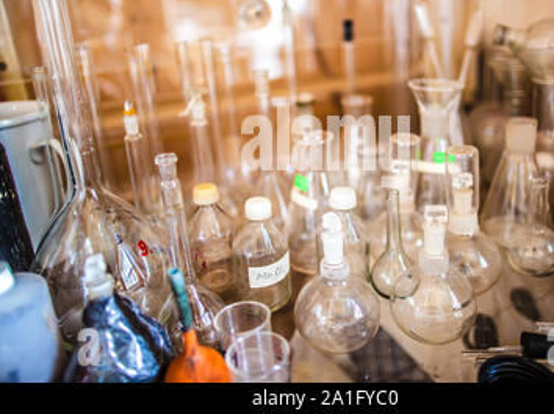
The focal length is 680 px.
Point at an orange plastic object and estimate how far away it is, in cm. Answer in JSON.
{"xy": [197, 364], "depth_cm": 46.8}
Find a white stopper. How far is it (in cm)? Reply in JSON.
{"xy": [332, 239], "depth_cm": 52.0}
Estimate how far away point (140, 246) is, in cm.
59.1
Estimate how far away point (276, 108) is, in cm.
78.6
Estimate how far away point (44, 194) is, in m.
0.625
